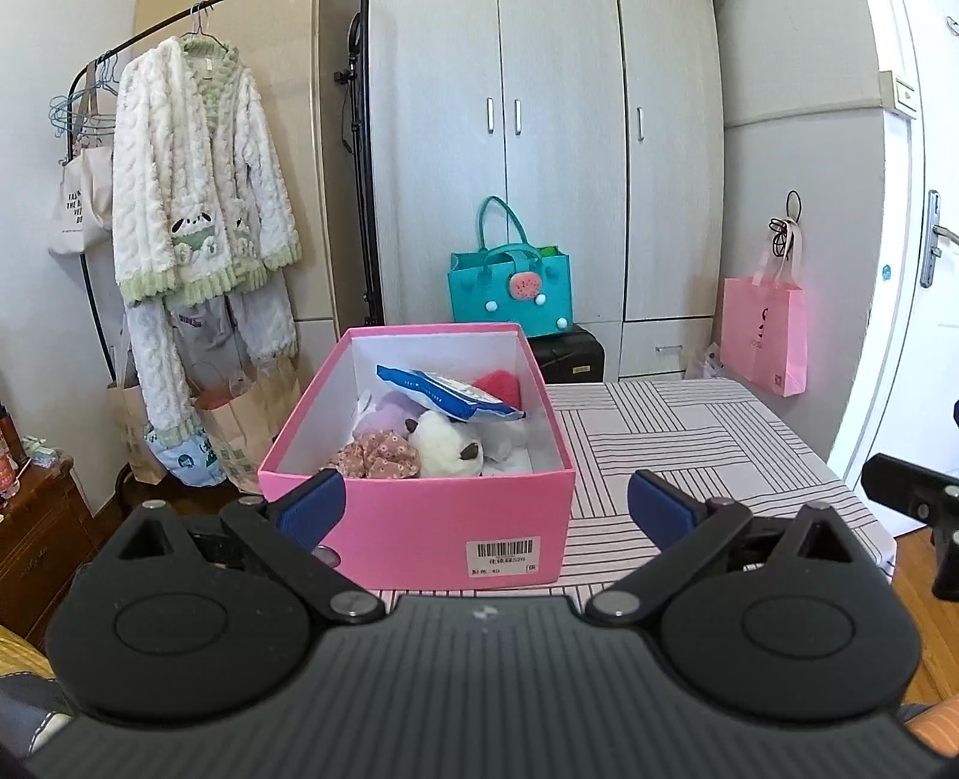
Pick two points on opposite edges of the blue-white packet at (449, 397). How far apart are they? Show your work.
Physical span ≈ 13.9 cm
Opposite edges: (376, 369), (509, 420)
Apparent span = √((509 - 376)² + (420 - 369)²) = 142 px
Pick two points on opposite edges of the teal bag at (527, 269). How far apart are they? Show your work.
Physical span ≈ 30.4 cm
Opposite edges: (453, 254), (570, 279)
Apparent span = √((570 - 453)² + (279 - 254)²) = 120 px
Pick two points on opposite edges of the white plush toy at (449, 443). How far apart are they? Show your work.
Physical span ≈ 5.8 cm
Opposite edges: (413, 446), (479, 441)
Apparent span = √((479 - 413)² + (446 - 441)²) = 66 px
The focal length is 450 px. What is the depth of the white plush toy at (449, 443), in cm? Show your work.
Depth = focal length × physical span / apparent span = 450 × 5.8 / 66 = 39.5 cm
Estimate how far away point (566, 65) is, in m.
0.989
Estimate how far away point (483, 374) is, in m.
0.535
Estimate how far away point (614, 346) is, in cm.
134.3
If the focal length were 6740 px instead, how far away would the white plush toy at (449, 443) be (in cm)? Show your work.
Depth = focal length × physical span / apparent span = 6740 × 5.8 / 66 = 592.3 cm
